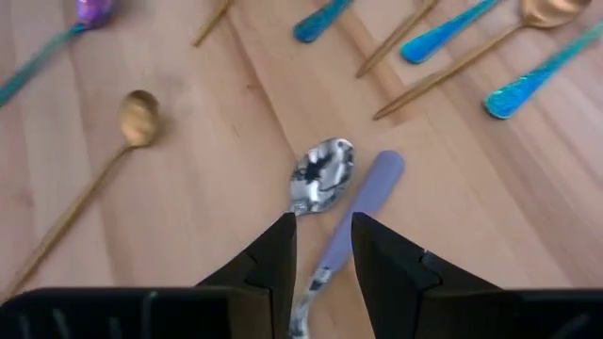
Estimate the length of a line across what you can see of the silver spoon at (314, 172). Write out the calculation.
Real size ~ 3.4 cm
Opposite edges: (298, 162), (343, 191)
Size in pixels = sqrt((343 - 298)**2 + (191 - 162)**2) = 54 px
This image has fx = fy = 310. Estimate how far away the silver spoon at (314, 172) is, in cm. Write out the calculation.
Distance = focal length * real size / size in pixels = 310 * 3.4 / 54 = 19.5 cm
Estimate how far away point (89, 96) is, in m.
0.24
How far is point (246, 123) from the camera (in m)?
0.22
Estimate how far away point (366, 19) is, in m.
0.24
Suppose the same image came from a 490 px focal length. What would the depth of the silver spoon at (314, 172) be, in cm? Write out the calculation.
Distance = focal length * real size / size in pixels = 490 * 3.4 / 54 = 30.9 cm
